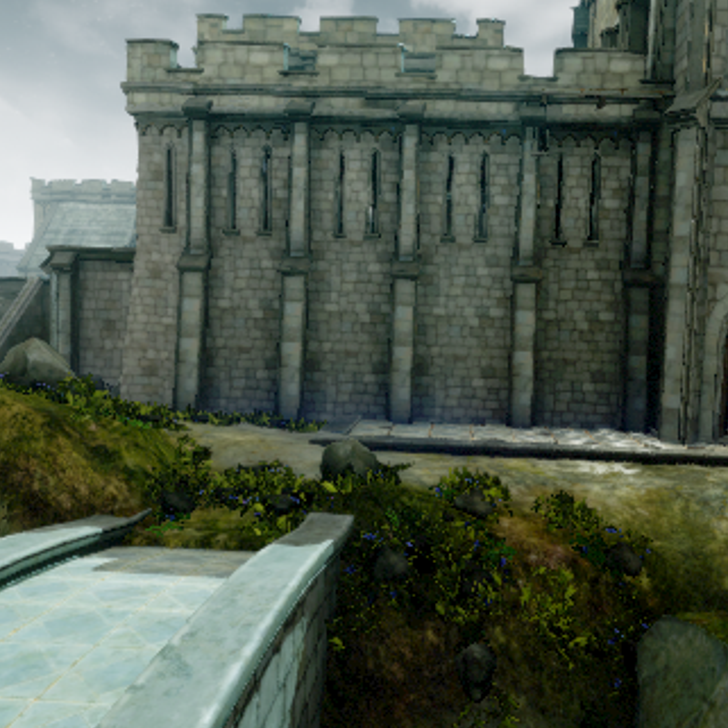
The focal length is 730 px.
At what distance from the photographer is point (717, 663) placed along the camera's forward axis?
982 cm

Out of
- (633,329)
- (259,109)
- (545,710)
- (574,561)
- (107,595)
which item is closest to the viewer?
(107,595)

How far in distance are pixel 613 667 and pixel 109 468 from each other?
8694 mm

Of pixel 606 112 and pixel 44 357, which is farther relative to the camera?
pixel 606 112

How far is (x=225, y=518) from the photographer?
11.6 m

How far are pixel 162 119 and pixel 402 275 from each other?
8541 mm

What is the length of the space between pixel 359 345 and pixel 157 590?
13.8m

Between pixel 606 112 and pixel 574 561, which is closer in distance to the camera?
pixel 574 561

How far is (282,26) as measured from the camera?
33.3m

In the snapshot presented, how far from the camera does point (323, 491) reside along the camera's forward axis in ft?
41.1

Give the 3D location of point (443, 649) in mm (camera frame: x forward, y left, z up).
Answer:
(11152, -1255, -4411)

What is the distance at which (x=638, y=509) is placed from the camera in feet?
45.4

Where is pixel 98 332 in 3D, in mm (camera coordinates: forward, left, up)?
(31290, 10909, 1331)

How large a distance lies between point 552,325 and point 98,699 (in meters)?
17.2

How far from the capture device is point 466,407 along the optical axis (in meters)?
21.1

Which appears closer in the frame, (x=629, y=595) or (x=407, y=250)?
(x=629, y=595)

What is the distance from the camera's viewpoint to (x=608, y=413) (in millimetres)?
20589

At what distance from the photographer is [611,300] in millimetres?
20592

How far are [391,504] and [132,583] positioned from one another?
5525 mm

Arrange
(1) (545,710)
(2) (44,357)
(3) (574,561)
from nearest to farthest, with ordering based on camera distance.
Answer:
1. (1) (545,710)
2. (3) (574,561)
3. (2) (44,357)

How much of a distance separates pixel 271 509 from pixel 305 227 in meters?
11.5

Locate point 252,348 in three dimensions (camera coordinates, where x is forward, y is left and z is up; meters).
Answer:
(21.95, 3.23, 0.48)

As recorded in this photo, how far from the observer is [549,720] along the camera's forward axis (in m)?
10.7
